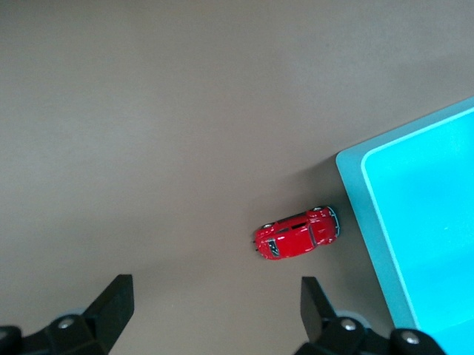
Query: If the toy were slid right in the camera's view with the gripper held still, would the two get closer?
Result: no
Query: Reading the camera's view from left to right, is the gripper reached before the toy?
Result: yes
